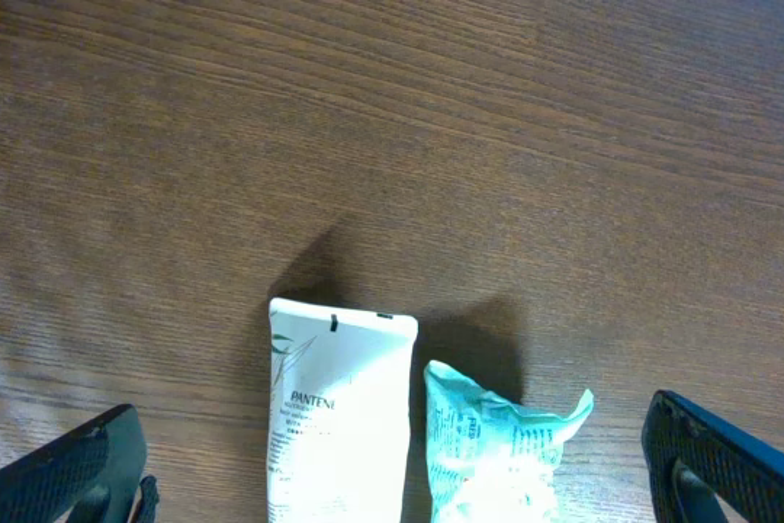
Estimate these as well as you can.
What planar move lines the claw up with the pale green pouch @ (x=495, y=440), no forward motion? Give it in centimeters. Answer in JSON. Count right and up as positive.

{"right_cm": 4.9, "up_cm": -8.7}

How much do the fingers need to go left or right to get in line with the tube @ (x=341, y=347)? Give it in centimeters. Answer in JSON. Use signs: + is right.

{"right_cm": -1.7}

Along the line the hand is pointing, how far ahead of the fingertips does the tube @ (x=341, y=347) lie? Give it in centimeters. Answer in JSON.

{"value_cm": 9.6}

